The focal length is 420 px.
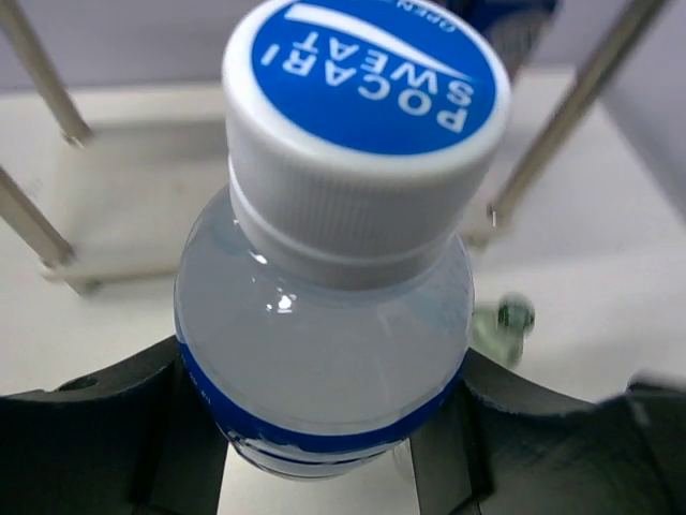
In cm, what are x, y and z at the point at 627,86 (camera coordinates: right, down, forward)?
(49.9, -30.3, 72.2)

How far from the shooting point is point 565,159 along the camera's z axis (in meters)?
0.596

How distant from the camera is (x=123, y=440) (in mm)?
64

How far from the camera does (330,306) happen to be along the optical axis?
6.8cm

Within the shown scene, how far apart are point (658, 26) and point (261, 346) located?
34.23 inches

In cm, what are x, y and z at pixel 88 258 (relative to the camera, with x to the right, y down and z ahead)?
(-23.5, -0.2, 38.6)

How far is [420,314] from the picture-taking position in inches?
2.91

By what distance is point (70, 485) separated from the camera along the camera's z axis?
0.186 feet

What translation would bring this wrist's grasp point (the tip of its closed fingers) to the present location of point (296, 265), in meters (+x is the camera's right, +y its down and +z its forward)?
(-0.001, -0.017, -0.087)

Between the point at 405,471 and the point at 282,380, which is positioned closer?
the point at 282,380

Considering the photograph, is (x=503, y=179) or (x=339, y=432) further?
(x=503, y=179)

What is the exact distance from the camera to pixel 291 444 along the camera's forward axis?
7.9cm

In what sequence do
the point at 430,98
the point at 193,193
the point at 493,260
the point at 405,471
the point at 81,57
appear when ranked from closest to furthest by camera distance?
the point at 430,98 → the point at 405,471 → the point at 193,193 → the point at 493,260 → the point at 81,57

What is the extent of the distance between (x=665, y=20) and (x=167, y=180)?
772 millimetres

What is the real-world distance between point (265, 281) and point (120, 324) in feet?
1.369

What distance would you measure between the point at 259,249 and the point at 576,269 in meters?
0.533

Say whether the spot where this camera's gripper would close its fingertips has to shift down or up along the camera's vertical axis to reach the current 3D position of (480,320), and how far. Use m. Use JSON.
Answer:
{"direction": "down", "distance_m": 0.027}

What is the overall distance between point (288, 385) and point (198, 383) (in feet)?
0.075

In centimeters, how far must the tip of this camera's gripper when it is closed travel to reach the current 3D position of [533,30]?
29.7

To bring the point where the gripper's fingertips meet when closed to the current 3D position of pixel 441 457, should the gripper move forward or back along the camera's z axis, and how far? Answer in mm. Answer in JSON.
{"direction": "back", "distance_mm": 61}

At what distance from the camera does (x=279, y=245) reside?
0.199 feet

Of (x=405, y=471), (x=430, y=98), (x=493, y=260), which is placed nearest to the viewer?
(x=430, y=98)

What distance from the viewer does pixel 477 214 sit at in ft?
1.495

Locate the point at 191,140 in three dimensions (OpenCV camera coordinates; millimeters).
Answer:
(-167, -134, 465)

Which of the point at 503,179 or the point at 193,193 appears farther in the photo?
the point at 503,179

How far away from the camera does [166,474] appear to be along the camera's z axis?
80 millimetres
